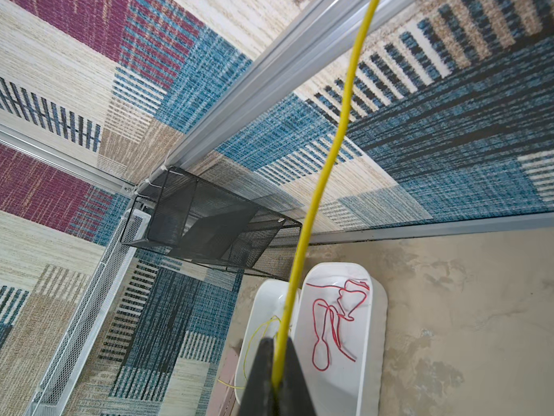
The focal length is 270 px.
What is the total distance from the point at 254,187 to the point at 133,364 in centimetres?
58.3

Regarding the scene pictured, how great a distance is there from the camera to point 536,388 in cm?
30.3

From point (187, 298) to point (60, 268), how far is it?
1.107 feet

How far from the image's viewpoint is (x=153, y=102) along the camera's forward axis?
38.6 centimetres

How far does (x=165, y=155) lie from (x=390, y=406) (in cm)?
55.9

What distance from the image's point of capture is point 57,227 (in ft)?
2.25

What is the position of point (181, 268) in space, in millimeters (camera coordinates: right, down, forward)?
(-301, 177, 852)

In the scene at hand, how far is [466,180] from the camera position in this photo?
366 millimetres

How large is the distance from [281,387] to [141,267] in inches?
32.42

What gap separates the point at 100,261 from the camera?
730 millimetres

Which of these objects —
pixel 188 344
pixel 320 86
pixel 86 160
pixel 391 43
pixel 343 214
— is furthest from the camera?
pixel 188 344

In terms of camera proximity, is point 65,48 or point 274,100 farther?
point 65,48

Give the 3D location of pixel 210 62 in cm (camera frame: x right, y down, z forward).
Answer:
(-7.4, -15.1, 29.5)

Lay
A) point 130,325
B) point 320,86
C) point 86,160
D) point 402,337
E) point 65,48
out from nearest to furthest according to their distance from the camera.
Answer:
1. point 320,86
2. point 65,48
3. point 402,337
4. point 86,160
5. point 130,325

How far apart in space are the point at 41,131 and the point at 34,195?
176mm

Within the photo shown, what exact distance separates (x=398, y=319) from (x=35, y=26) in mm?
611

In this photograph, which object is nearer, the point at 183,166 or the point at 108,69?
the point at 108,69

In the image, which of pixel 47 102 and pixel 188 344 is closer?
pixel 47 102

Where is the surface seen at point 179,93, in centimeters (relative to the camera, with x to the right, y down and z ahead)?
(-13.0, -14.2, 35.6)

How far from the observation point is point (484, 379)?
0.34 metres

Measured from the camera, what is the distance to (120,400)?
0.72 meters

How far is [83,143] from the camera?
57.8 centimetres

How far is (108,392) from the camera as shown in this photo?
708 mm
